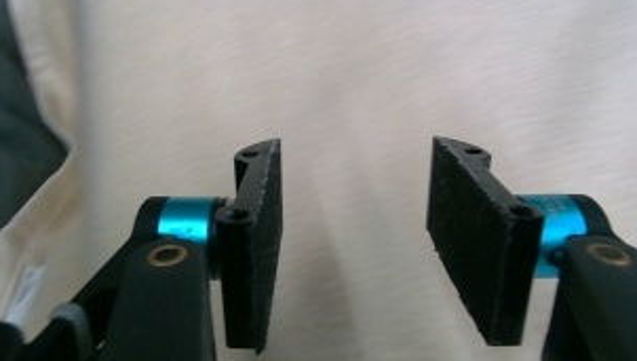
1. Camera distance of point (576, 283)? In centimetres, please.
~6.4 centimetres
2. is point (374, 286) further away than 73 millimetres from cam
yes
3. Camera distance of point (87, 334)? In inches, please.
~2.5 inches
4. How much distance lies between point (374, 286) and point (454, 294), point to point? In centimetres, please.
~2.3 centimetres
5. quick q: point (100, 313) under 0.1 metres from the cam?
yes
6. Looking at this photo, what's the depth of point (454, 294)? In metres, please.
~0.132 metres
